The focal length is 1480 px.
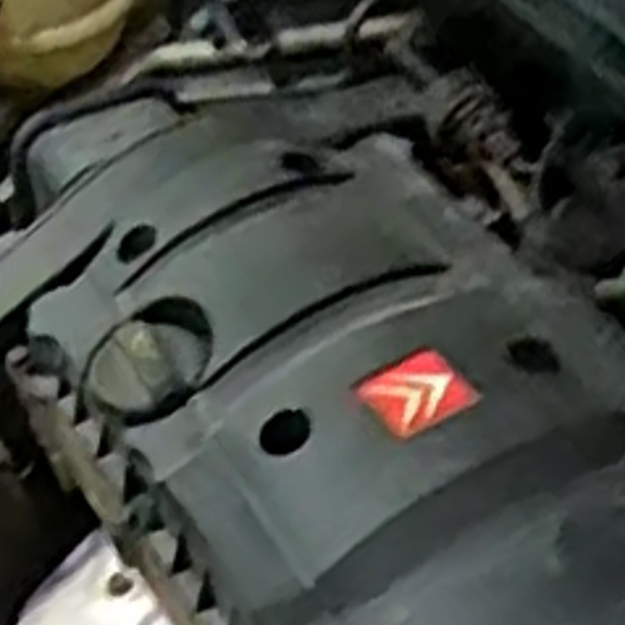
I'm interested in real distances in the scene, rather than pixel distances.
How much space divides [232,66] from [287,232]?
29.1cm

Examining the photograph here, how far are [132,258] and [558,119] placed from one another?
208 millimetres

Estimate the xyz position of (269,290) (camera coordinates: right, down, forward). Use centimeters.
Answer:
(-2.0, -1.0, 69.7)

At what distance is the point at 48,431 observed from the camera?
72.3 cm

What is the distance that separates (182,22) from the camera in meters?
1.019

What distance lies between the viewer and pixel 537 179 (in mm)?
709

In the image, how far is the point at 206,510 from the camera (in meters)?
0.605

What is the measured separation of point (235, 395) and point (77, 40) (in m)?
0.449

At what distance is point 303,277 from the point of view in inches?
27.66

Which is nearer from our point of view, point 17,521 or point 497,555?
point 497,555

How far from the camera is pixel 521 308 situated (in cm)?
64.1

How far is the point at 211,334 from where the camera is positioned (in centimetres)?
65.6

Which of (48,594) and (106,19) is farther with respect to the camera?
(106,19)

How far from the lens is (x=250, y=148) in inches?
29.77

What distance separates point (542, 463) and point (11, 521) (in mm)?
283

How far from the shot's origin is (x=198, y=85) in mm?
971

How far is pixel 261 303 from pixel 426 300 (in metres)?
0.082

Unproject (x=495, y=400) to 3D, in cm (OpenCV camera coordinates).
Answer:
(7.2, 3.5, 59.1)

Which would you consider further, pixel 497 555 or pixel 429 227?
pixel 429 227

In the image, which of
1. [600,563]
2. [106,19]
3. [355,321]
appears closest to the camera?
[600,563]

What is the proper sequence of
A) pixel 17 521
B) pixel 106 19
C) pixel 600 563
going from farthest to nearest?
pixel 106 19, pixel 17 521, pixel 600 563

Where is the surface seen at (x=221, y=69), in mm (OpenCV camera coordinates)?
(-59, -156, 980)

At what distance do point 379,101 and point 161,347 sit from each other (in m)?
0.217
